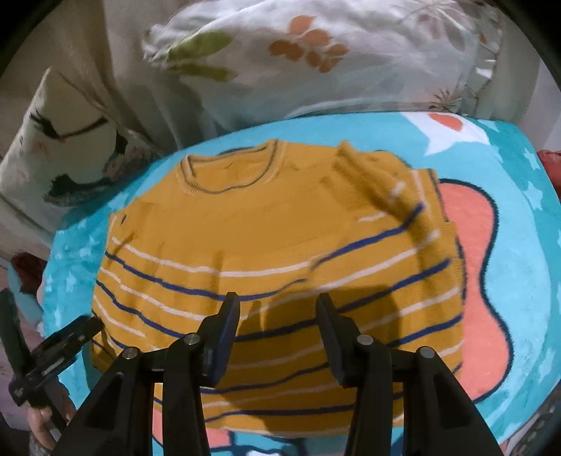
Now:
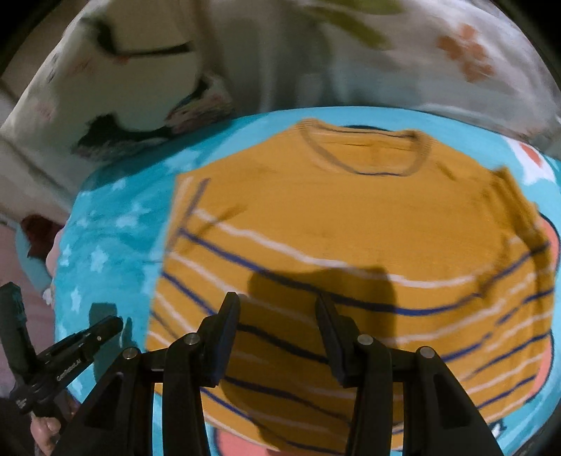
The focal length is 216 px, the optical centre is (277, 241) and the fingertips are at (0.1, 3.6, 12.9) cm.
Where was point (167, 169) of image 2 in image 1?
[110, 209]
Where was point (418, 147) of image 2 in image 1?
[267, 155]
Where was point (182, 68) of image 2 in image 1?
[105, 134]
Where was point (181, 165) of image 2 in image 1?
[118, 205]
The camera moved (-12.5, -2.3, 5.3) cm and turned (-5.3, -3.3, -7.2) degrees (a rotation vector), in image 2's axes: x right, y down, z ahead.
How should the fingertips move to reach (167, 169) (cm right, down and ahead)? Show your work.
In image 1: (110, 209)
Lens distortion: too large to triangulate
Depth by eye ≈ 25.9 cm
Right of the camera ≈ -15.2 cm
Down from the camera ≈ -9.9 cm
From the fingertips = (right, down, depth) - fingertips = (-15.2, -9.9, 25.9) - (0.1, 3.6, 12.9) = (-15.3, -13.5, 13.0) cm
Between the fingers? no
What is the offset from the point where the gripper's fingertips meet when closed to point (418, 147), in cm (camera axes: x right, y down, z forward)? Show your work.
In image 1: (267, 155)
Lens distortion: too large to triangulate
Depth by eye ≈ 17.3 cm
Right of the camera ≈ 14.7 cm
Down from the camera ≈ -9.8 cm
From the fingertips = (right, down, depth) - fingertips = (14.7, -9.8, 17.3) - (0.1, 3.6, 12.9) = (14.6, -13.4, 4.4) cm
Between the fingers? no
